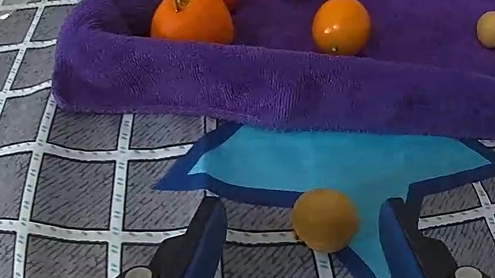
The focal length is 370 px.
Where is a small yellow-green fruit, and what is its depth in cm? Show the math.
Pixel: (323, 215)
Edges: (292, 220), (358, 220)
Apparent size = 358 - 292 = 66 px
Actual size ≈ 2.4 cm
Depth = focal length * actual size / apparent size = 370 * 2.4 / 66 = 13.5 cm
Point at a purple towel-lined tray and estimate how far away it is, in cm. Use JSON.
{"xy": [422, 76], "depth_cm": 15.7}
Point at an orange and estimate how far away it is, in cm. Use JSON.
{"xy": [190, 14], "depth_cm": 16.0}
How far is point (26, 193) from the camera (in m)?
0.122
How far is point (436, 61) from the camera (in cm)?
21.4
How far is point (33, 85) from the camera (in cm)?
16.0
